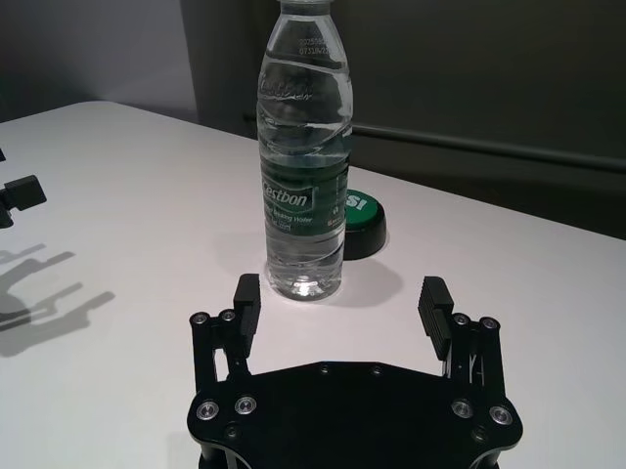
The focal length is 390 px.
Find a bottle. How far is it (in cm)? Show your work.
Pixel: (304, 166)
Edge pixels: (259, 150), (349, 150)
Size in the image = 349 - 259 = 90 px
Actual size ~ 5.8 cm
Depth = focal length * actual size / size in the image = 390 * 5.8 / 90 = 25.1 cm
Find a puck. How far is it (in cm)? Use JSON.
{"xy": [364, 220], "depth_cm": 35.3}
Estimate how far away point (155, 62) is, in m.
0.669
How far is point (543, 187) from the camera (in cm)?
89.7
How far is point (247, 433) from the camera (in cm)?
9.6
